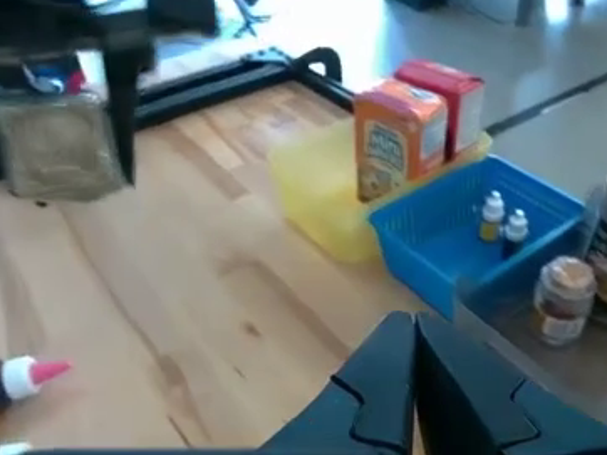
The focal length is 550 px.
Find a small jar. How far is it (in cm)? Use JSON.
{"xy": [564, 298], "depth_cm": 38.3}
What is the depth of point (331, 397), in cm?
7.1
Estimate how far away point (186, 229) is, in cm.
52.7
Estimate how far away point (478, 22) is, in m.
3.32
